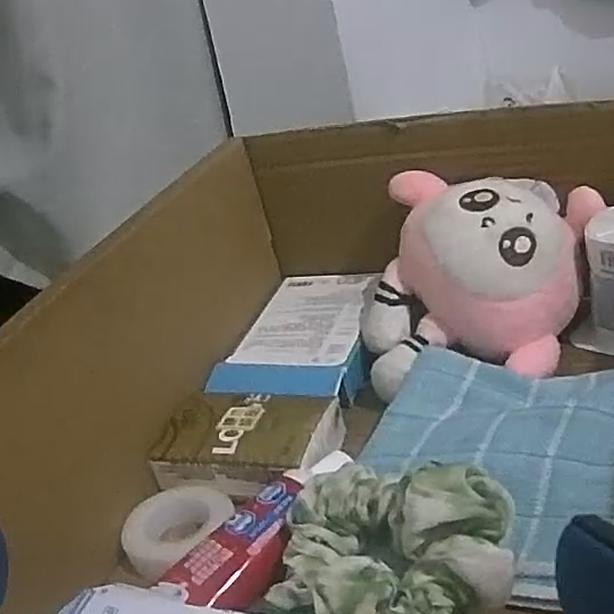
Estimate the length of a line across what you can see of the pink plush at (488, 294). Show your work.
Real span ≈ 10.3 cm
Endpoints: (384, 274), (576, 311)
Span in pixels = √((576 - 384)² + (311 - 274)²) = 196 px
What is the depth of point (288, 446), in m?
0.374
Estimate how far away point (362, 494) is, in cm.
31.9
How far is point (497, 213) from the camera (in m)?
0.414
